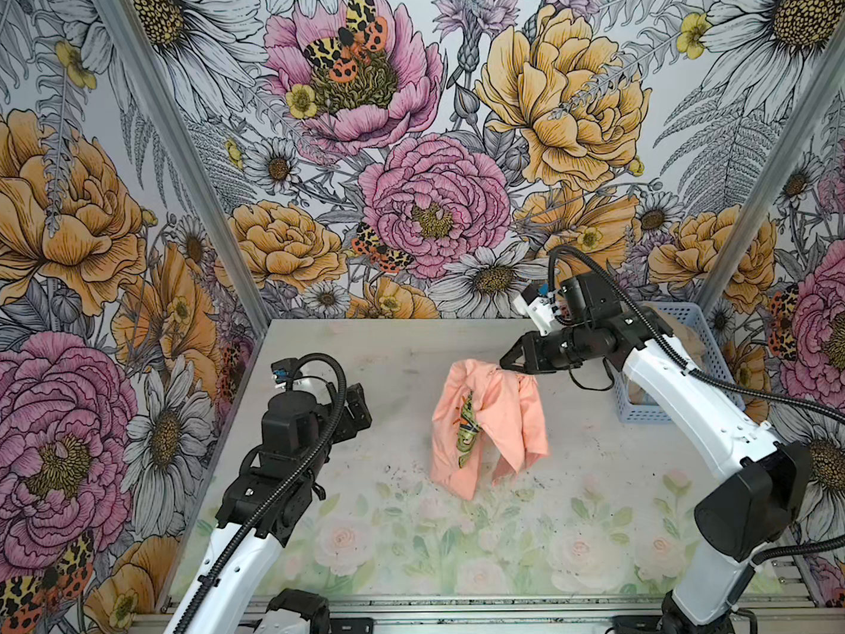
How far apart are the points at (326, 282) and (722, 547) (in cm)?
102.0
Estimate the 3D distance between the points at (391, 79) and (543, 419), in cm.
67.0
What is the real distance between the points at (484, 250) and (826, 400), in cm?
75.7
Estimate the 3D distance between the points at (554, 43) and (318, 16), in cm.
40.4
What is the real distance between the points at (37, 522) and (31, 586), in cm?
8.2
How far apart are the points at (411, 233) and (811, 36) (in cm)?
81.5
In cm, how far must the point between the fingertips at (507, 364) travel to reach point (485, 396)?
8.6
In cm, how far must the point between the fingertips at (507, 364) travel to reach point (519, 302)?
11.3
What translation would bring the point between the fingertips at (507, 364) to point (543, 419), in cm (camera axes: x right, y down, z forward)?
5.3, 9.2, -5.9
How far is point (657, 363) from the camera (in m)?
0.55
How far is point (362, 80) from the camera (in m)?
0.83
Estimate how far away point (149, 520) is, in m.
0.82
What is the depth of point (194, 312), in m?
0.96
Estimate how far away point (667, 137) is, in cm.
90.5
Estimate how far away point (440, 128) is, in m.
0.89
